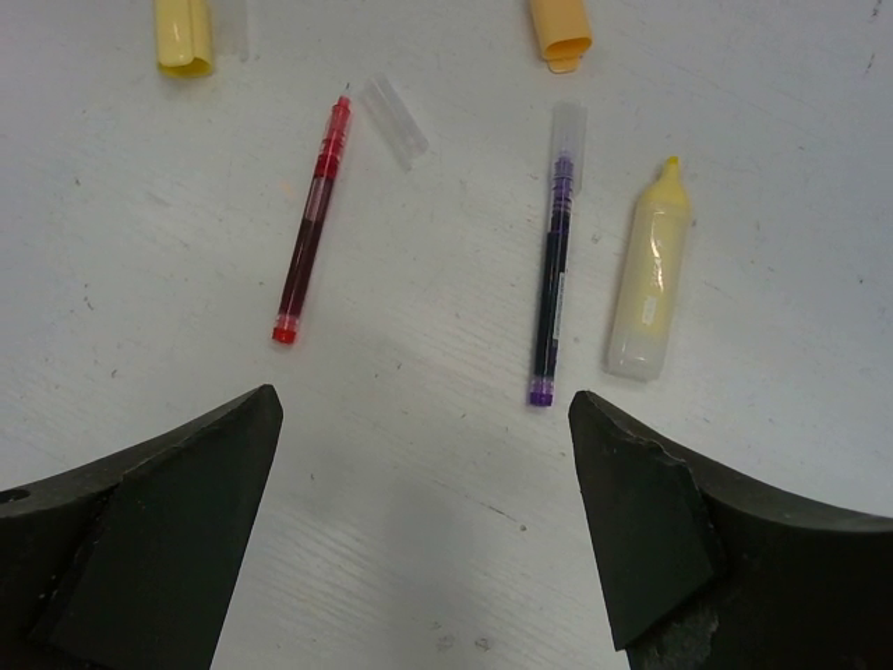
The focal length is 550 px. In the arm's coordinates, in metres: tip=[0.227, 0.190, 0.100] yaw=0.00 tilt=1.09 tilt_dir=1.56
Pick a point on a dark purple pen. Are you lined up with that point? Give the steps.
Dark purple pen: pixel (554, 279)
Where the gripper would land if lowered straight down: (427, 423)
Offset right in the picture ≈ 0.054 m
Offset up in the picture ≈ 0.061 m
Picture right, in the arm's axes = (cos(yaw), sin(yaw)) = (cos(0.00), sin(0.00)) = (1.000, 0.000)
Picture up, in the arm's axes = (-sin(yaw), cos(yaw)) = (0.000, 1.000)
Move = offset right × picture right + offset up × picture up = 0.054 × (1.000, 0.000) + 0.061 × (0.000, 1.000) = (0.054, 0.061) m
Target = tip + move = (0.227, 0.190) + (0.054, 0.061) = (0.281, 0.251) m
Length of the move = √(0.054² + 0.061²) = 0.081 m
Lined up (within 0.02 m)? 0.081 ≥ 0.02, so no
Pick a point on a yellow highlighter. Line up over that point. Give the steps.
Yellow highlighter: pixel (652, 272)
Where the gripper would land if lowered straight down: (427, 423)
Offset right in the picture ≈ 0.096 m
Offset up in the picture ≈ 0.064 m
Picture right, in the arm's axes = (cos(yaw), sin(yaw)) = (cos(0.00), sin(0.00)) = (1.000, 0.000)
Picture up, in the arm's axes = (-sin(yaw), cos(yaw)) = (0.000, 1.000)
Move = offset right × picture right + offset up × picture up = 0.096 × (1.000, 0.000) + 0.064 × (0.000, 1.000) = (0.096, 0.064) m
Target = tip + move = (0.227, 0.190) + (0.096, 0.064) = (0.323, 0.254) m
Length of the move = √(0.096² + 0.064²) = 0.115 m
Lined up to begin with (within 0.02 m)? 0.115 ≥ 0.02, so no
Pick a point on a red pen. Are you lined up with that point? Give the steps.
Red pen: pixel (310, 225)
Where the gripper would land if lowered straight down: (427, 423)
Offset right in the picture ≈ -0.051 m
Offset up in the picture ≈ 0.083 m
Picture right, in the arm's axes = (cos(yaw), sin(yaw)) = (cos(0.00), sin(0.00)) = (1.000, 0.000)
Picture up, in the arm's axes = (-sin(yaw), cos(yaw)) = (0.000, 1.000)
Move = offset right × picture right + offset up × picture up = -0.051 × (1.000, 0.000) + 0.083 × (0.000, 1.000) = (-0.051, 0.083) m
Target = tip + move = (0.227, 0.190) + (-0.051, 0.083) = (0.176, 0.273) m
Length of the move = √((-0.051)² + 0.083²) = 0.097 m
Lined up (within 0.02 m)? 0.097 ≥ 0.02, so no
